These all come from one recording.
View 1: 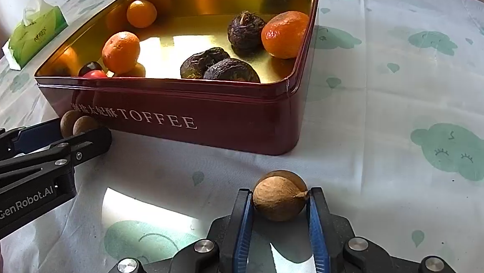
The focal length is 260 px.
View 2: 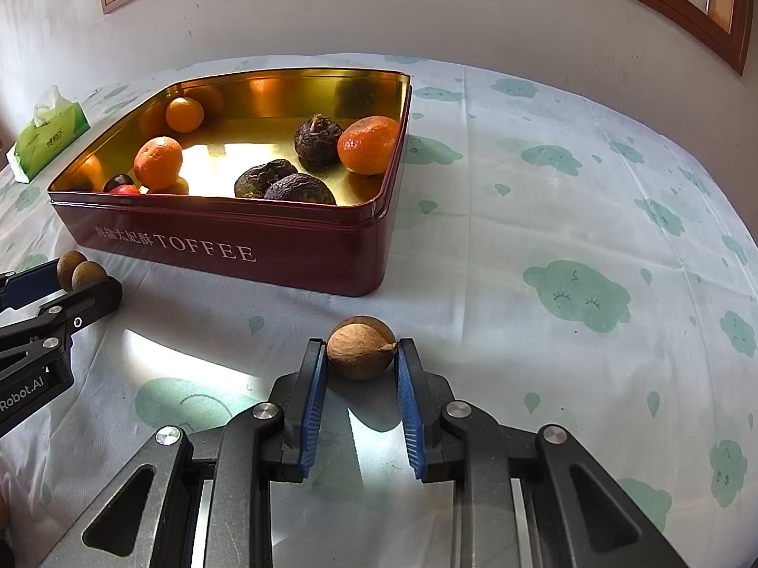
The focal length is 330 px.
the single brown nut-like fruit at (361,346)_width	24 mm
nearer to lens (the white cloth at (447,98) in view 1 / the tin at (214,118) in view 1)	the tin
